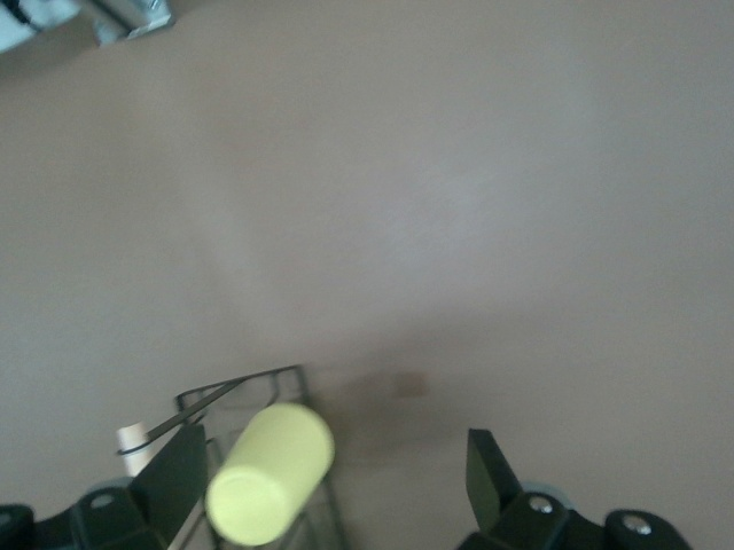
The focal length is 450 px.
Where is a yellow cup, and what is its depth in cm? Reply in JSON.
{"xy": [270, 472], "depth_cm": 26.8}
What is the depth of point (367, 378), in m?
0.431
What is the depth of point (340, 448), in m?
0.436
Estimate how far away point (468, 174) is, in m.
0.416
